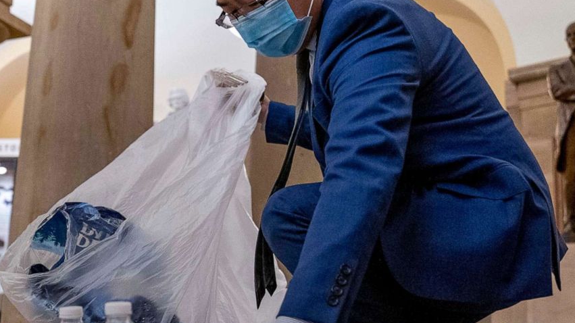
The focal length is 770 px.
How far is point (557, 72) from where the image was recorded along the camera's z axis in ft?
26.0

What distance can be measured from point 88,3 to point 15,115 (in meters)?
11.3

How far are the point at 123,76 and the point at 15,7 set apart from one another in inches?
446

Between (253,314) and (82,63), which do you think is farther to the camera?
(82,63)

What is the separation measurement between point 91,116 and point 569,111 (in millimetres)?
6040

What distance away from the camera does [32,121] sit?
123 inches

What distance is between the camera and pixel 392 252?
4.87 ft

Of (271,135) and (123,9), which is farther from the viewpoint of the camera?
(123,9)

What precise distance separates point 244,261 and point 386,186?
2.86 ft

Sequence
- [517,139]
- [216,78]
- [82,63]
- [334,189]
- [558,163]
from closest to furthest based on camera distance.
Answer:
[334,189]
[517,139]
[216,78]
[82,63]
[558,163]

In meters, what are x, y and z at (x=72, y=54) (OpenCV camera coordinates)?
(-0.87, -0.44, 3.08)

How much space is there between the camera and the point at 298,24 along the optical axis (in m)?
1.76

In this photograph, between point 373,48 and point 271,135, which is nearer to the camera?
point 373,48

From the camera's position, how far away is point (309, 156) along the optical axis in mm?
3887

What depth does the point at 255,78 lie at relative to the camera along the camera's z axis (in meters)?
2.04

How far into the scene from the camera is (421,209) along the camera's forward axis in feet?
4.97

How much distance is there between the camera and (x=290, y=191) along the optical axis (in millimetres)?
1778

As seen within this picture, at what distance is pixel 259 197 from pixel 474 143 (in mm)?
2515

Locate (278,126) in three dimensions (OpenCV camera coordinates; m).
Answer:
(-0.03, -0.09, 2.13)

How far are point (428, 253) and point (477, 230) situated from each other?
0.32ft

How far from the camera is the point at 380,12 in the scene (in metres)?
1.48

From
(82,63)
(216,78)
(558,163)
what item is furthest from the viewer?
(558,163)

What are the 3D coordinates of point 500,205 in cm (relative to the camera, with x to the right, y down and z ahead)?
(39, 8, 149)
